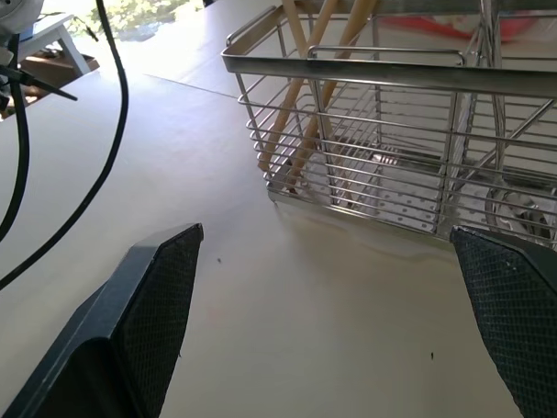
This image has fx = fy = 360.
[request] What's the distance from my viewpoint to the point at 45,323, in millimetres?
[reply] 295
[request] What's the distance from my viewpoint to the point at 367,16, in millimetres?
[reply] 242
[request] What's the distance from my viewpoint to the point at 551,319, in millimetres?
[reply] 65
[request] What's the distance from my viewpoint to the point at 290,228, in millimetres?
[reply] 309
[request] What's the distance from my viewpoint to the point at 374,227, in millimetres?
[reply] 283
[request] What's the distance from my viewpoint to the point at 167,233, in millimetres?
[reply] 88
